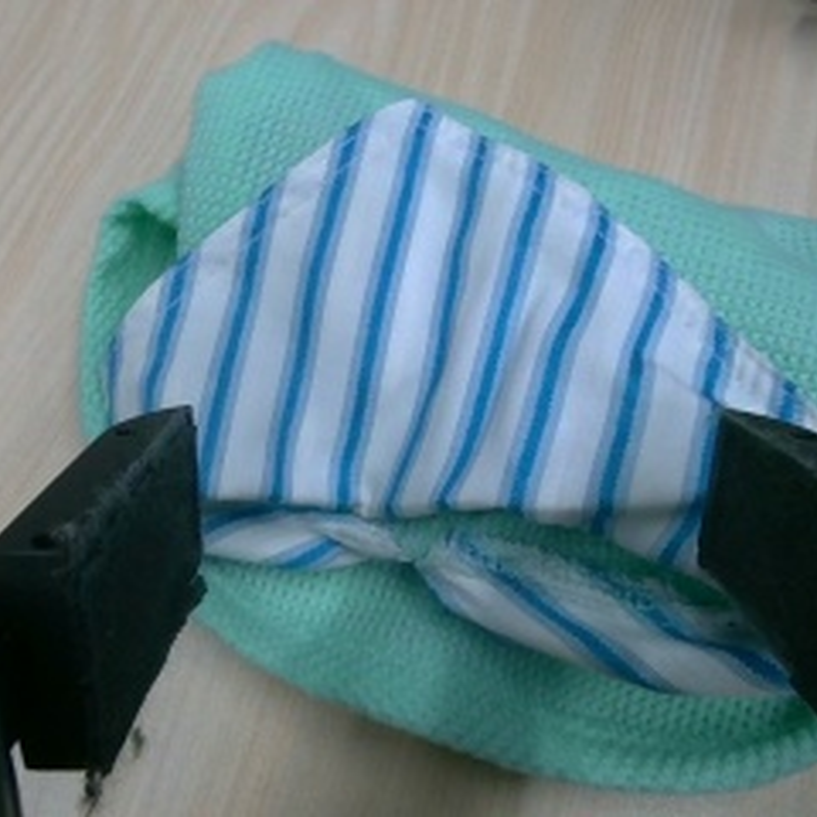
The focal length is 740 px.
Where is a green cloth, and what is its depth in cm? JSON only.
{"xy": [811, 284], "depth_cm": 14.2}
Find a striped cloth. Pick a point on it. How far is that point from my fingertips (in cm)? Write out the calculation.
Where the fingertips would meet: pixel (451, 457), depth ≈ 11.4 cm
Striped cloth: pixel (440, 352), depth ≈ 13.7 cm
Forward = object depth - fingertip depth = 13.7 - 11.4 = 2.3 cm
Right of the fingertips ≈ 0.0 cm
Down from the fingertips ≈ -1.8 cm
Total distance = sqrt(forward^2 + right^2 + down^2) = sqrt(2.3^2 + 0.0^2 + (-1.8)^2) = 2.9 cm
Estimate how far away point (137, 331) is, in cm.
14.2
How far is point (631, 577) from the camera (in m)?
0.132
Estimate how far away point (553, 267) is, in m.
0.134
